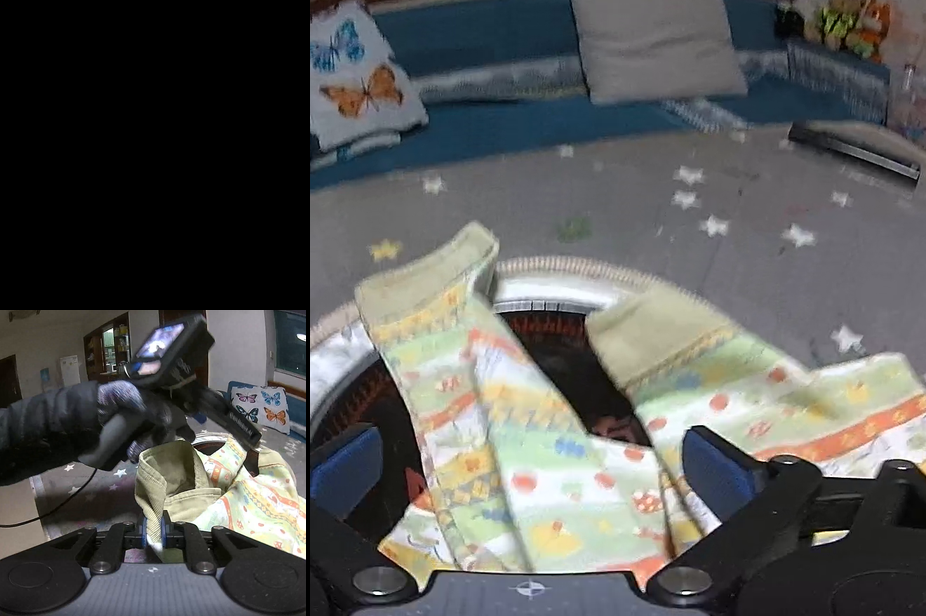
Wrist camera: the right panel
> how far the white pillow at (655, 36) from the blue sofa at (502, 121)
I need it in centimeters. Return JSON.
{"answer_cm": 63.6}
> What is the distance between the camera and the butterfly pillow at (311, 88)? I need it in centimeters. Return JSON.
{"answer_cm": 121.1}
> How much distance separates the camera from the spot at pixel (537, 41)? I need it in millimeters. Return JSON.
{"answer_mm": 1644}
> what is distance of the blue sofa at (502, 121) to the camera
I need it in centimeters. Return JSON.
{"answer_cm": 150.6}
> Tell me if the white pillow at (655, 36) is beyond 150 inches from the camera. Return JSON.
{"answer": false}
